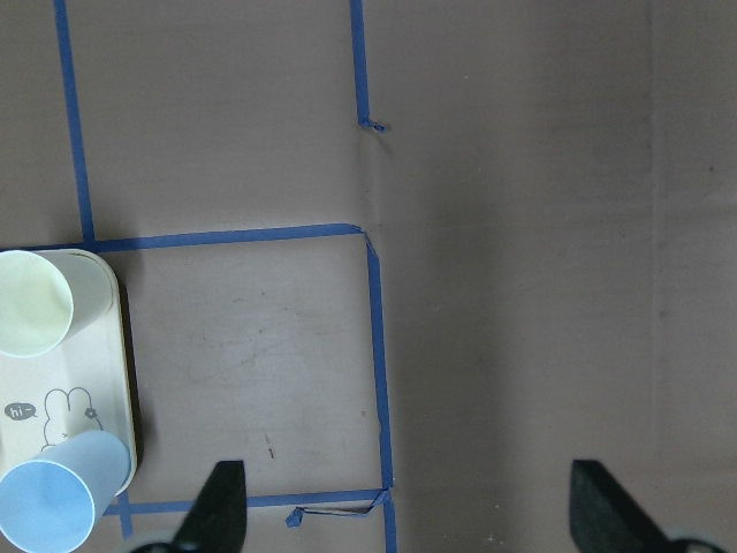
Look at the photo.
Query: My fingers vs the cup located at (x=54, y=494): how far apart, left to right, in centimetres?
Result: 28.1 centimetres to the left.
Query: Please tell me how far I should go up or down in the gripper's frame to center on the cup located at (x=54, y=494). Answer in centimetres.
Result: 15.6 centimetres down.
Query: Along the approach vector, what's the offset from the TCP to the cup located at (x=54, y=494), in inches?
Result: 10.6 inches.
